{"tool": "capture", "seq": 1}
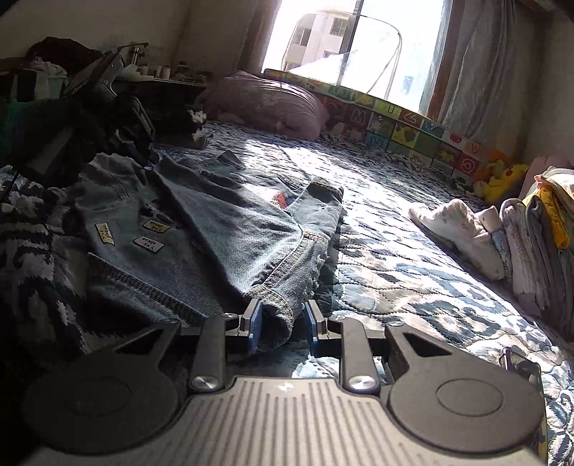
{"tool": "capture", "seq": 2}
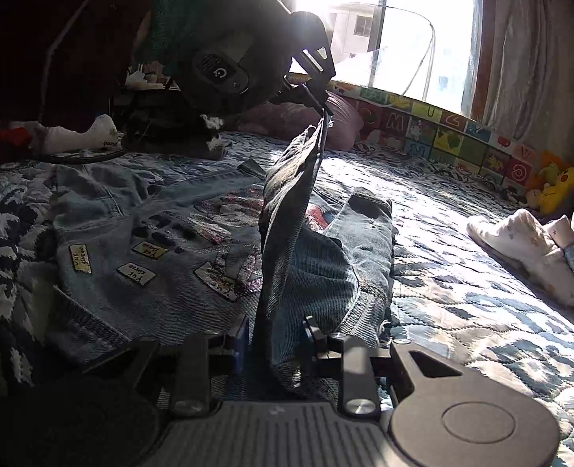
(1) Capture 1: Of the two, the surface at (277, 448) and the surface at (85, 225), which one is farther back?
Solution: The surface at (85, 225)
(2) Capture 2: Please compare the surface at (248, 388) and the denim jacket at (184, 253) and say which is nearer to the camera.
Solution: The surface at (248, 388)
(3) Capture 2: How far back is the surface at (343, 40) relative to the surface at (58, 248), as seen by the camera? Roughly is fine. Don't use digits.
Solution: One hundred fifty centimetres
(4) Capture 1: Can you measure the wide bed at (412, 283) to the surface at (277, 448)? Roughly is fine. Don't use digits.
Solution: Thirty-two centimetres
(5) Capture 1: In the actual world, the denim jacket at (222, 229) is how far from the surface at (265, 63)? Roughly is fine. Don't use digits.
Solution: Two hundred one centimetres
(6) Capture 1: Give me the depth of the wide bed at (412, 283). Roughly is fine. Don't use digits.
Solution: Thirty-one centimetres
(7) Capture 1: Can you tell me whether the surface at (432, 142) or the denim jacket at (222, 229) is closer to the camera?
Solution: The denim jacket at (222, 229)
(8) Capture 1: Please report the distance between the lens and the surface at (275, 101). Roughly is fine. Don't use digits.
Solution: One hundred twenty-eight centimetres
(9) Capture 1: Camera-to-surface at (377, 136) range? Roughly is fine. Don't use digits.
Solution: One hundred sixty-nine centimetres
